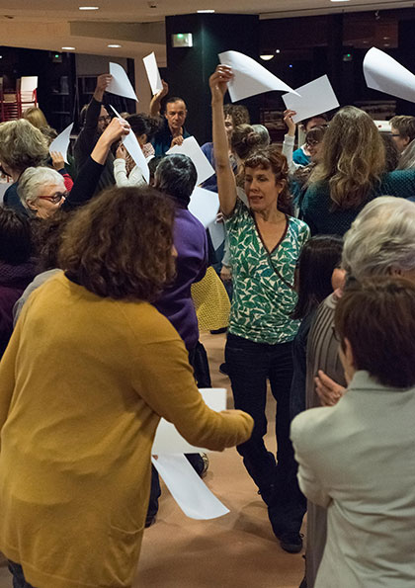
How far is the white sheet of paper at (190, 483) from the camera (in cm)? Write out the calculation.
Edge pixels: (159, 456), (212, 519)
Real size ≈ 25.3 cm
Size in pixels = √((212 - 159)² + (519 - 456)²) = 82 px
Focal length ≈ 800 px
Distance from the camera = focal length · real size / size in pixels = 800 · 25.3 / 82 = 246.8 cm
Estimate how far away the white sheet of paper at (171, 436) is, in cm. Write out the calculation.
Edge pixels: (152, 454), (226, 389)
Real size ≈ 25.7 cm
Size in pixels = √((226 - 152)² + (454 - 389)²) = 98 px
Distance from the camera = focal length · real size / size in pixels = 800 · 25.7 / 98 = 209.8 cm
